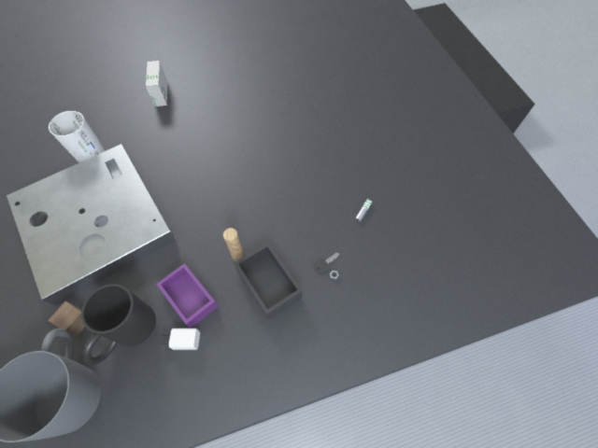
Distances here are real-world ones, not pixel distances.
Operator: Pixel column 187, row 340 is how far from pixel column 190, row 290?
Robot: 82 mm
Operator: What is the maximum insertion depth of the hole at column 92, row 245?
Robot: 5 mm
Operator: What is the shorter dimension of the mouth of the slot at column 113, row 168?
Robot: 17 mm
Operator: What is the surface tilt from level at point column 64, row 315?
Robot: 0°
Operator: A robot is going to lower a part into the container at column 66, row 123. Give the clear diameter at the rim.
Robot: 55 mm
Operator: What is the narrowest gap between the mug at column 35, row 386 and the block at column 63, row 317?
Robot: 7 mm
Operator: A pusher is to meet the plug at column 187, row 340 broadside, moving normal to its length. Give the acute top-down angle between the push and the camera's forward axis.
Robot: 0°
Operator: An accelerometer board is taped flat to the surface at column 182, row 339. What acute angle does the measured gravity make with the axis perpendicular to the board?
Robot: 1°
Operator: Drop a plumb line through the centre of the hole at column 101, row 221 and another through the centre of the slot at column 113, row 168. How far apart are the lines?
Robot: 106 mm
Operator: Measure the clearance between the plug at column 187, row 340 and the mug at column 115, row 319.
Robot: 19 mm
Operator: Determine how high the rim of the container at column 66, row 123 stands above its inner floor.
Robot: 84 mm
